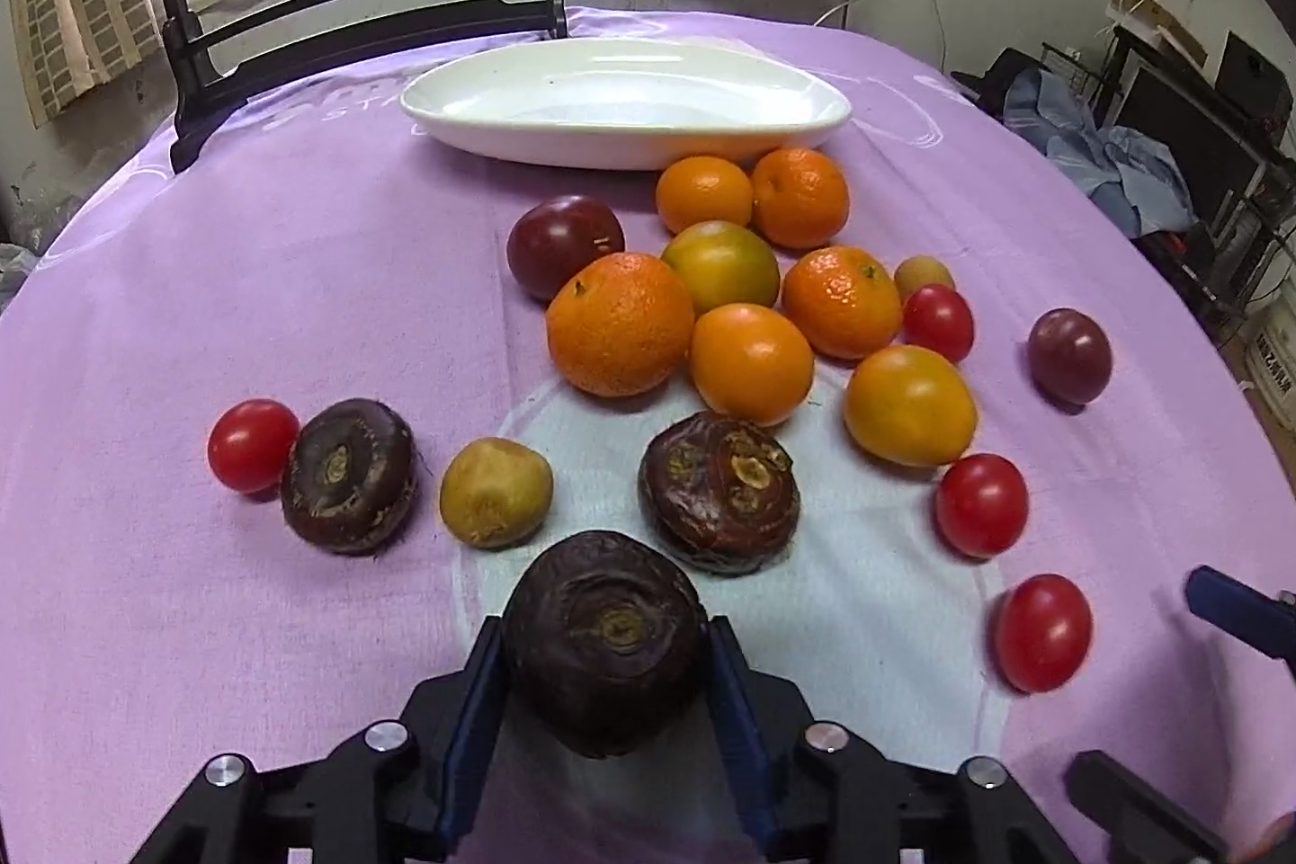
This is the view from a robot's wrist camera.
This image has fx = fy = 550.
The dark brown fruit near (604, 620) is roughly 42 millimetres across.
The image puts the white plate near (624, 105) at a depth of 284 millimetres.
Of the two, the dark brown fruit near (604, 620) and the small red tomato near (250, 442), the one nearest the camera is the dark brown fruit.
